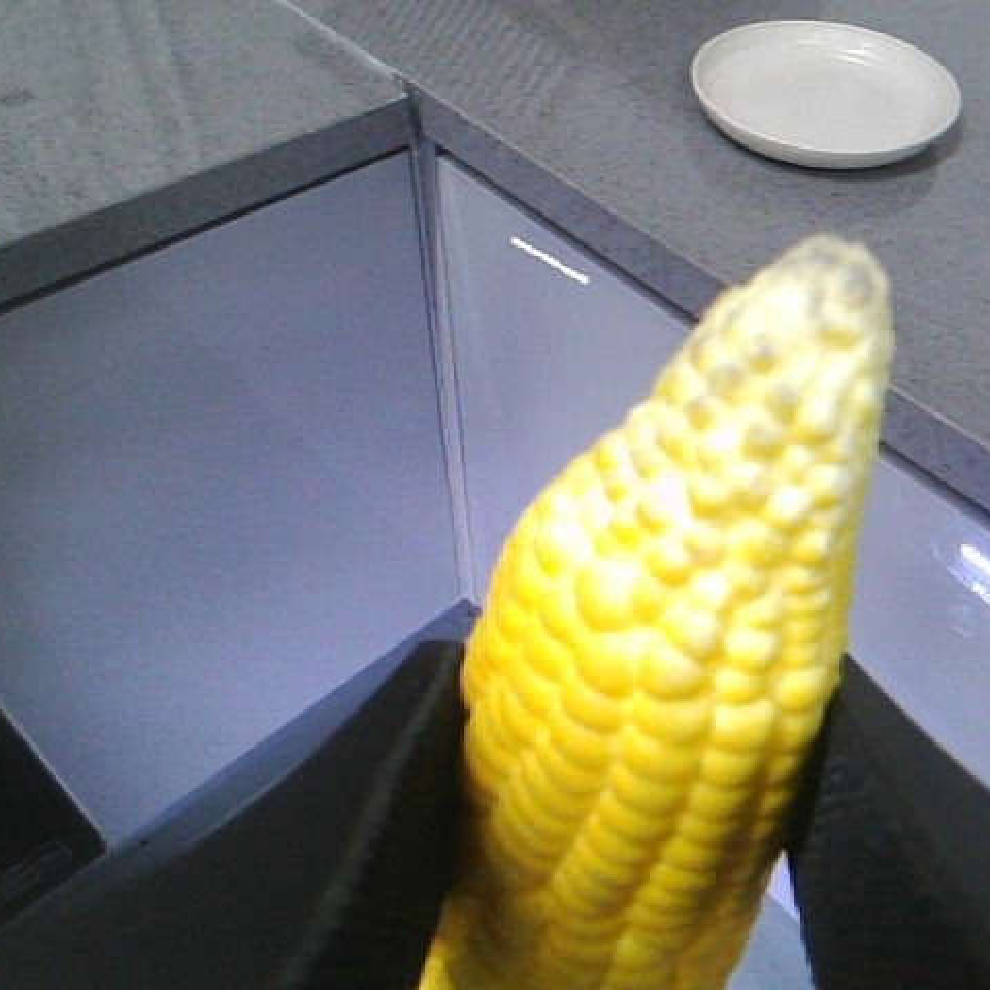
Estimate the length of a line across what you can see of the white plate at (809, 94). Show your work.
Real span ≈ 19.4 cm
Endpoints: (698, 94), (960, 94)
Apparent span = 960 − 698 = 262 px
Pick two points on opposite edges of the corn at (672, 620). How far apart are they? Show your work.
Real span ≈ 3.7 cm
Endpoints: (489, 591), (843, 648)
Apparent span = √((843 − 489)² + (648 − 591)²) = 359 px
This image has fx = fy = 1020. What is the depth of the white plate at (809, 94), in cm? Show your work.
Distance from the camera = focal length × real span ÷ apparent span = 1020 × 19.4 ÷ 262 = 75.5 cm
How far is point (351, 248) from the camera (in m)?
0.842
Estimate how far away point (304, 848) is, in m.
0.076
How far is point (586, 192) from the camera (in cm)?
70.0
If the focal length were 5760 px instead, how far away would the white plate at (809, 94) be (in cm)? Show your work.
Distance from the camera = focal length × real span ÷ apparent span = 5760 × 19.4 ÷ 262 = 426.5 cm
